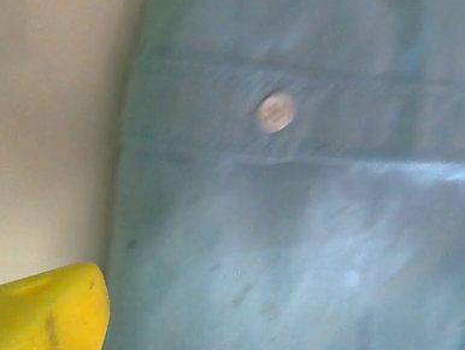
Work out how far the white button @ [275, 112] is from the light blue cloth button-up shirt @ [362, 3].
5.0 centimetres

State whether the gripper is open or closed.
It can't be told from this photo, because only one part of the gripper is in view.

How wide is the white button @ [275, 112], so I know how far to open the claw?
1.2 centimetres

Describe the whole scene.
A piece of blue-green cloth fills most of the view, with a stitched band running across it and a pale, pinkish-white button on the band. A plain beige surface is visible along the left side. A yellow gripper tip with some dark marks pokes in at the lower left corner.

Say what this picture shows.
The picture shows a close view of blue-green fabric with a pale round button on it, and a yellow gripper tip at the lower left.

